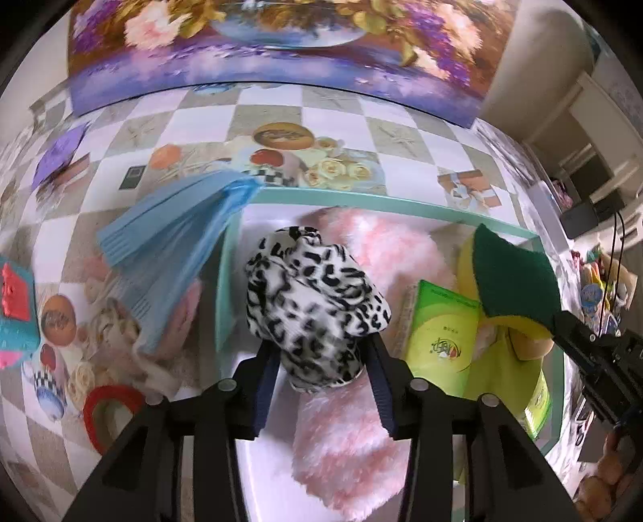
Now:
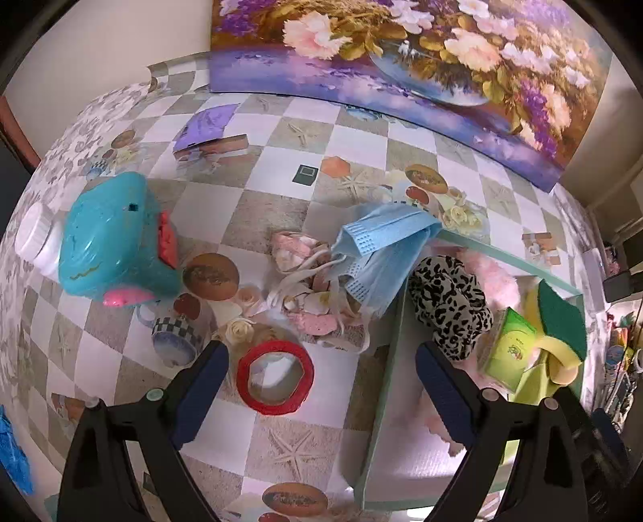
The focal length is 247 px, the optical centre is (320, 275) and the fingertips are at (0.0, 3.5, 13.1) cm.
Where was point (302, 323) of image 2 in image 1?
[116, 362]
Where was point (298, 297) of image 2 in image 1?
[103, 332]
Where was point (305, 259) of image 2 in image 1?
[103, 283]
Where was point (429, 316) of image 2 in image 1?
[267, 331]
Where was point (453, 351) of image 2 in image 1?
[322, 379]
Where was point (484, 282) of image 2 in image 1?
[370, 252]
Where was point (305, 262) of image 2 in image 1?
[103, 287]
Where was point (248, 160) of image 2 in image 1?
[87, 179]
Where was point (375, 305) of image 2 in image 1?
[147, 333]
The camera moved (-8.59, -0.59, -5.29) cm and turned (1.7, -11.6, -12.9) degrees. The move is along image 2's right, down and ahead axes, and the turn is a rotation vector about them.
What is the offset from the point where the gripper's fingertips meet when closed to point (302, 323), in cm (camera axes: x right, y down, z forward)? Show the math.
Same point in image 1: (116, 362)
Lens distortion: too large to triangulate
Depth by eye ≈ 16.9 cm
Right of the camera = (x - centre x) · depth / focal length = (302 - 320) · 16.9 / 247 = -1.2 cm
Down from the camera = (y - centre y) · depth / focal length = (323 - 275) · 16.9 / 247 = 3.3 cm
From the fingertips = (right, down, depth) - fingertips = (-1.2, 3.3, 16.9) - (0.0, 3.5, 13.1) = (-1.2, -0.2, 3.8) cm
Between the fingers? no
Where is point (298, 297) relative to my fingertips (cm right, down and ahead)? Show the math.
Same point in image 1: (103, 332)
Lens distortion: too large to triangulate
Depth by eye ≈ 16.8 cm
Right of the camera = (x - centre x) · depth / focal length = (298 - 320) · 16.8 / 247 = -1.5 cm
Down from the camera = (y - centre y) · depth / focal length = (297 - 275) · 16.8 / 247 = 1.5 cm
From the fingertips = (right, down, depth) - fingertips = (-1.5, 1.5, 16.8) - (0.0, 3.5, 13.1) = (-1.5, -2.0, 3.7) cm
Between the fingers? no
